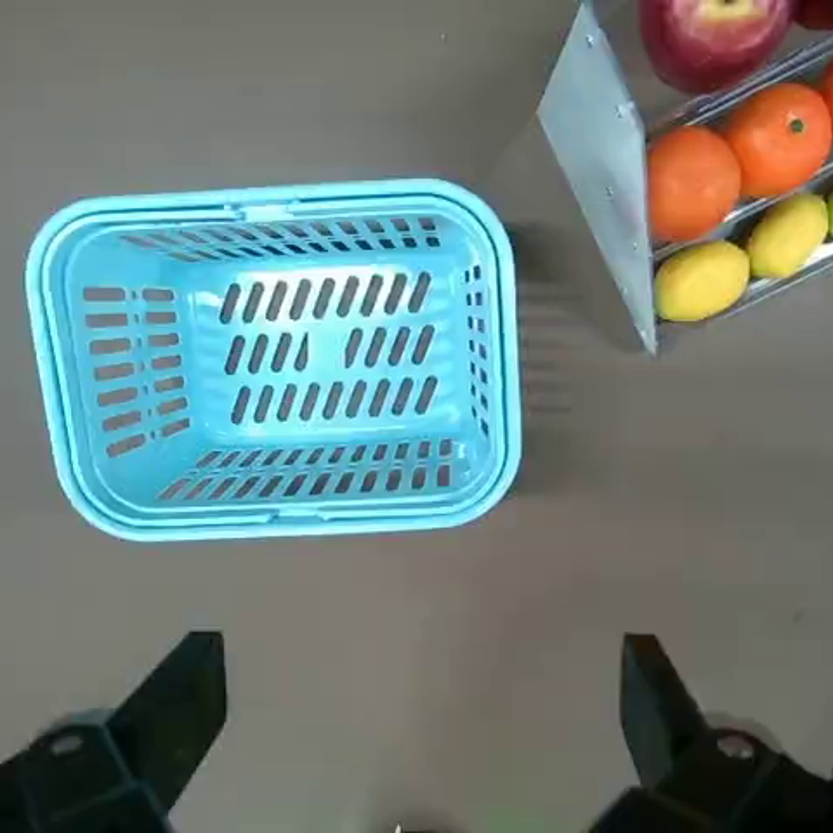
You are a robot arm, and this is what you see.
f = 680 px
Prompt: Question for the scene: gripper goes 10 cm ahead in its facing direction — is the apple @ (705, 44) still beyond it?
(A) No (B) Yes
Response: (B)

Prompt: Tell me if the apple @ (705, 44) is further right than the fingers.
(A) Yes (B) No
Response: (A)

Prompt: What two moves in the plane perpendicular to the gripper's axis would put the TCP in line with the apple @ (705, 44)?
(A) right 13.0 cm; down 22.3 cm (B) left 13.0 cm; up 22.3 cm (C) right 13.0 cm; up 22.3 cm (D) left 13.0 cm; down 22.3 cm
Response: (C)

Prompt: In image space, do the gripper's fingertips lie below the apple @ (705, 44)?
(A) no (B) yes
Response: (B)

